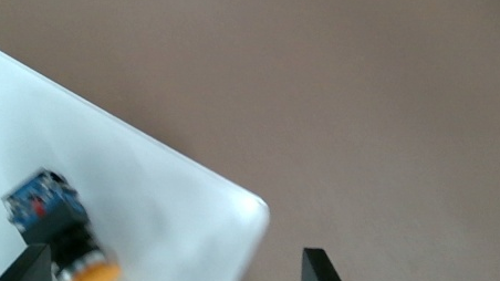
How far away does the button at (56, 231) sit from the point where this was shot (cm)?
26.0 cm.
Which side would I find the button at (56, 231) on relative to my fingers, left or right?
Left.
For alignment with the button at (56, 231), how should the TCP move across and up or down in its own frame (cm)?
8.1 cm left / 3.0 cm down.
